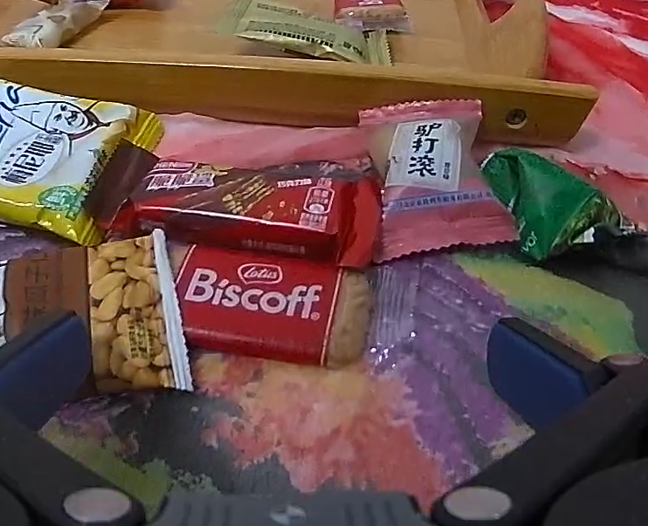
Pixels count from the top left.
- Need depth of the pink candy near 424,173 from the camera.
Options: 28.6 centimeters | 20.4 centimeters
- 20.4 centimeters
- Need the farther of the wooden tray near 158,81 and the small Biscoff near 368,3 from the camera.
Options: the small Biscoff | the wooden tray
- the small Biscoff
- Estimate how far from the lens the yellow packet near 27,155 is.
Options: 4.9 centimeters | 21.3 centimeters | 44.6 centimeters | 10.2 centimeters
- 21.3 centimeters
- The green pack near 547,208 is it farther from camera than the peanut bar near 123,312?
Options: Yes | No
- Yes
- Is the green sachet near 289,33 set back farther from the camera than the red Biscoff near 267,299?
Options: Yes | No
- Yes
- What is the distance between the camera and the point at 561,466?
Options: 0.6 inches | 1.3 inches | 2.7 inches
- 2.7 inches
